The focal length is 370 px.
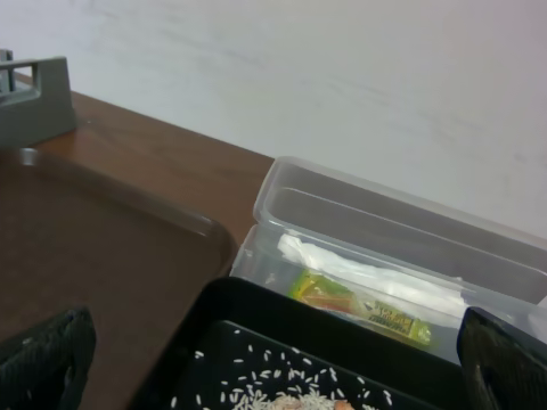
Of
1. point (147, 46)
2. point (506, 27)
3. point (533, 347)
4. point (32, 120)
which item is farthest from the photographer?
point (147, 46)

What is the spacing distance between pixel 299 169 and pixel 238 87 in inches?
10.80

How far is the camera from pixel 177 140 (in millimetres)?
588

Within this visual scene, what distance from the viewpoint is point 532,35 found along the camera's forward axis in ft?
1.601

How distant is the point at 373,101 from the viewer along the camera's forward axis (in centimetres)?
56.2

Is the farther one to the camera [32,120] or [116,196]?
[32,120]

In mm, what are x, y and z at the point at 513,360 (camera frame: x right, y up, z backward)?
(48, -31, -74)

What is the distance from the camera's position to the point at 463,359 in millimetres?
93

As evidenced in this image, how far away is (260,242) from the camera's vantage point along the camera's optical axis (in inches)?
11.36

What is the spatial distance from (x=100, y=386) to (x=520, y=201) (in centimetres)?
63.0

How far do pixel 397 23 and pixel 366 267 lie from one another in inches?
14.58

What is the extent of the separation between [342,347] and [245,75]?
0.435 m

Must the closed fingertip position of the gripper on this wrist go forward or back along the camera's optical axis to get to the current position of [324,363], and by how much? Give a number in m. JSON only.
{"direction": "forward", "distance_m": 0.206}

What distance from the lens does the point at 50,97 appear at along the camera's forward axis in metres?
0.462

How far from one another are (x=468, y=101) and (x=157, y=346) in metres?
0.522

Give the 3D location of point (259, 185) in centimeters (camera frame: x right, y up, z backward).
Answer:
(-2.1, 2.9, -53.7)

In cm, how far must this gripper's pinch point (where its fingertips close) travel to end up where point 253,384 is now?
19.8

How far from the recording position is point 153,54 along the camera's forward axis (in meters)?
0.588

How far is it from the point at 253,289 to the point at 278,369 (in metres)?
0.063

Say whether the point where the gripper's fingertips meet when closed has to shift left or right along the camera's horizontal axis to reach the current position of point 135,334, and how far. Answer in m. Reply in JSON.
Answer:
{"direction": "left", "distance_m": 0.103}

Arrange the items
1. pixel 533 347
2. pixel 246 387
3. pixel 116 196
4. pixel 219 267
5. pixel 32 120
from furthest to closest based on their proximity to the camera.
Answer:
pixel 32 120 > pixel 116 196 > pixel 219 267 > pixel 246 387 > pixel 533 347

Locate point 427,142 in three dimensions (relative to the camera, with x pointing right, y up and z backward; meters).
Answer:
(0.240, 0.097, -0.575)

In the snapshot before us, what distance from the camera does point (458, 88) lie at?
532 mm

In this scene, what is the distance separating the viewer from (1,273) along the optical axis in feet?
0.942

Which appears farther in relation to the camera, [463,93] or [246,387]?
[463,93]

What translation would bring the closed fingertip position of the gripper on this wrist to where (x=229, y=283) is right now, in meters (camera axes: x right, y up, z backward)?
(-0.034, -0.028, -0.202)

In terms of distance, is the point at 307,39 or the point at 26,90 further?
the point at 307,39
